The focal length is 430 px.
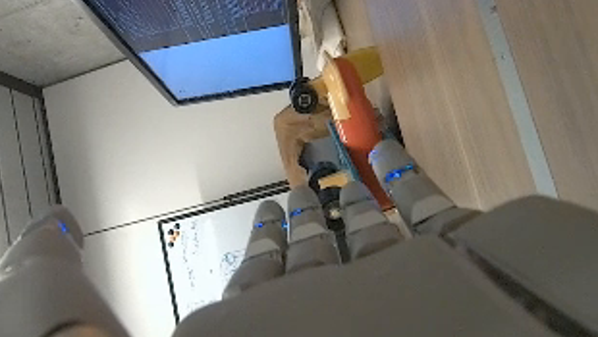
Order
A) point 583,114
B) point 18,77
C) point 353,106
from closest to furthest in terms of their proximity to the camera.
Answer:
point 583,114, point 353,106, point 18,77

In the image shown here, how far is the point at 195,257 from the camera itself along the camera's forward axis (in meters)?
2.030

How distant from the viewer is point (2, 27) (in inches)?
66.01

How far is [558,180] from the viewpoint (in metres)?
0.254

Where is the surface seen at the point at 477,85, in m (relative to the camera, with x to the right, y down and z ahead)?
(0.113, -0.051, 0.315)

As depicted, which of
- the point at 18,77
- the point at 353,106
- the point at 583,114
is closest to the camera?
the point at 583,114

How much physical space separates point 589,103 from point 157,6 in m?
0.676

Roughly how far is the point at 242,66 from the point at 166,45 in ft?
0.689

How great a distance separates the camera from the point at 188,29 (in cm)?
82.0

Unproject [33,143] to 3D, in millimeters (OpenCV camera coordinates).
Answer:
(-1493, -130, 2149)

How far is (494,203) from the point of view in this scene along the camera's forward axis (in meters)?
0.336

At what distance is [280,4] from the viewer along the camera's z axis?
0.798 m

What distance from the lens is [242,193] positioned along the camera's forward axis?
6.796 feet

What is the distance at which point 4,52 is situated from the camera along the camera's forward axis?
185.5cm

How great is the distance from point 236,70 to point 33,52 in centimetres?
155.2

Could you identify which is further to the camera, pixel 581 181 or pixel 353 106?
pixel 353 106

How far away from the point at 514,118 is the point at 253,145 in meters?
2.055

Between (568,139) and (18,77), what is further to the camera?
(18,77)

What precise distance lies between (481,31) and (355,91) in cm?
34.0

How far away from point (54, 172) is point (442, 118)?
2452 mm

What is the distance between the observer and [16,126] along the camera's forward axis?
2027 mm

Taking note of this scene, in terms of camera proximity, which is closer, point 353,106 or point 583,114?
point 583,114

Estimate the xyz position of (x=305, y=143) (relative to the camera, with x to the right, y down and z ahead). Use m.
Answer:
(0.010, -0.099, 1.854)
